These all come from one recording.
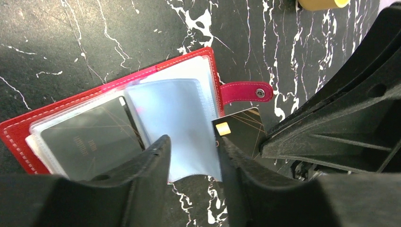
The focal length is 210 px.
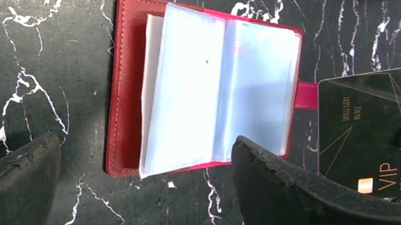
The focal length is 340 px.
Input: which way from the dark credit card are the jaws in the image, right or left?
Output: Left.
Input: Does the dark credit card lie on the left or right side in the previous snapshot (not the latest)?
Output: Left.
